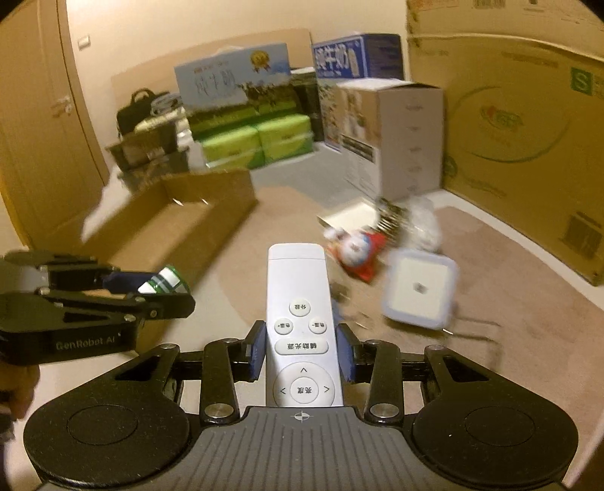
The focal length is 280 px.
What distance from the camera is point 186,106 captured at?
21.16 inches

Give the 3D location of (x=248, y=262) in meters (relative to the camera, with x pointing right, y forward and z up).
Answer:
(-0.067, 0.356, -0.001)

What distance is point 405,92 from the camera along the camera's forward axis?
0.323 metres

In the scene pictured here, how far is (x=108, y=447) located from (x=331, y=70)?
2.175 feet

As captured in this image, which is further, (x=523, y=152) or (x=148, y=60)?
(x=148, y=60)

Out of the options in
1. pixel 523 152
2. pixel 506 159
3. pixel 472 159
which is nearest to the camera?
pixel 523 152

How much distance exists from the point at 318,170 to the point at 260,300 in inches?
14.11

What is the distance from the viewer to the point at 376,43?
38.0cm

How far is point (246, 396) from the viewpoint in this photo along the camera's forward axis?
0.213 metres

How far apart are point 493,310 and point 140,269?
0.460 metres

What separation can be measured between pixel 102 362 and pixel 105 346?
20.5 centimetres

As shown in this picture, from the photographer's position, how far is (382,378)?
7.2 centimetres

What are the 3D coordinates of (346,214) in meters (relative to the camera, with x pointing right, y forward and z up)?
(0.066, 0.407, 0.069)

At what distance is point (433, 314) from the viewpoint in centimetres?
22.3

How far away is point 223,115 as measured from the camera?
581mm

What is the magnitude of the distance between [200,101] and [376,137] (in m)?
0.429

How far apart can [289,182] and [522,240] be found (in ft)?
1.373

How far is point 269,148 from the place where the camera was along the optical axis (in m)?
0.610

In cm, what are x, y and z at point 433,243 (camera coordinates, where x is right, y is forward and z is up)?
(13.7, 27.0, 1.8)

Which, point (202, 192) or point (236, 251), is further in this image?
point (202, 192)

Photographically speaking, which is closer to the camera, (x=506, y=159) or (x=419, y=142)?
(x=506, y=159)

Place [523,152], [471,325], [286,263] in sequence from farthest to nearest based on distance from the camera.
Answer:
[523,152] → [471,325] → [286,263]

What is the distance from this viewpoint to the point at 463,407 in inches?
2.08
